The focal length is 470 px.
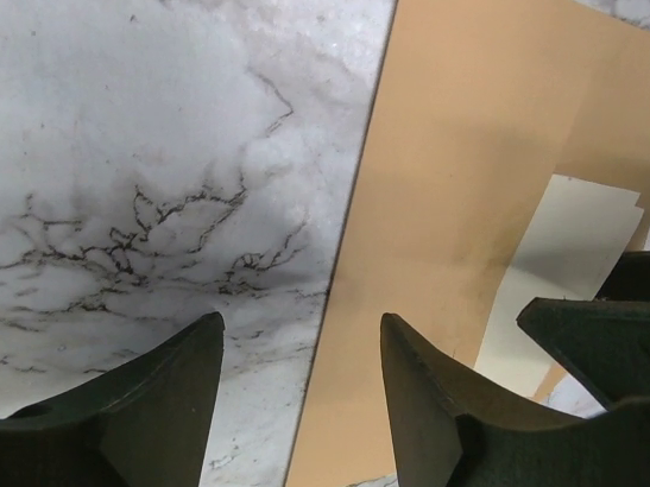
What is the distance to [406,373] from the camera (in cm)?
10.3

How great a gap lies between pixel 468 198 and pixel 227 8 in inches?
4.37

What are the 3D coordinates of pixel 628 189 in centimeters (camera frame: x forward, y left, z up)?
(23.3, -15.1, 2.7)

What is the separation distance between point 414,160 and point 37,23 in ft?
0.369

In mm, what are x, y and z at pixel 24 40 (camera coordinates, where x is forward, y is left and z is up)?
(99, 64, 43)

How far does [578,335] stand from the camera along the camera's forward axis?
15.5 cm

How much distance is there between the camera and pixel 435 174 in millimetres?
169

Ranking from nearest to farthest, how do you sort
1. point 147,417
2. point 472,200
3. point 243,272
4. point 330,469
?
point 147,417
point 243,272
point 472,200
point 330,469

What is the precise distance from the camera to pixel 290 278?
0.519 feet

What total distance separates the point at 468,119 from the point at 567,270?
0.338 ft

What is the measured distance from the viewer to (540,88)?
0.175 meters

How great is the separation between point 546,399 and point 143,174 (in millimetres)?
284

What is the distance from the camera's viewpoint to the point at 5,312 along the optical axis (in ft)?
0.390

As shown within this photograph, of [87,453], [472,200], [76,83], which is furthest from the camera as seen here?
[472,200]

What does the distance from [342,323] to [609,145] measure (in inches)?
5.72

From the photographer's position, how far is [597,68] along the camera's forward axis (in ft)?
0.611

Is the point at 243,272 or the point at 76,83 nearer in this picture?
the point at 76,83

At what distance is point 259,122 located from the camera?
131 mm

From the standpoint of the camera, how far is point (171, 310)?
0.465ft

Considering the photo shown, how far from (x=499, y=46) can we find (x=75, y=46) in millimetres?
129

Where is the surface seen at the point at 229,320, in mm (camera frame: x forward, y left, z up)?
(154, 32, -26)

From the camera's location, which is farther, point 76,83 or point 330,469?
point 330,469

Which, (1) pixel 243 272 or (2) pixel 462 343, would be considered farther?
(2) pixel 462 343
